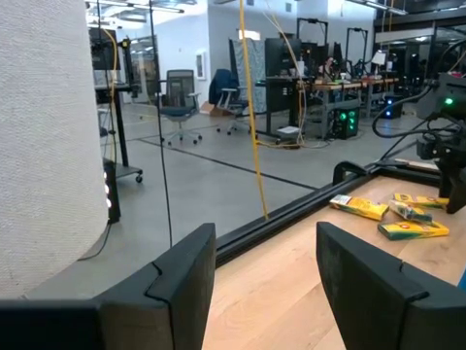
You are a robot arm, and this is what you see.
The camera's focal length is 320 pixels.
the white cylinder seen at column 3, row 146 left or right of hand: left
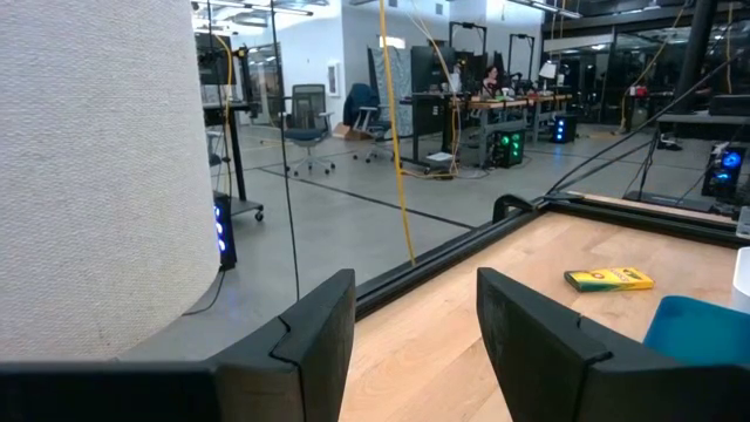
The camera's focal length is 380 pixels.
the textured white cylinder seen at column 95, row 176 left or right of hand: left
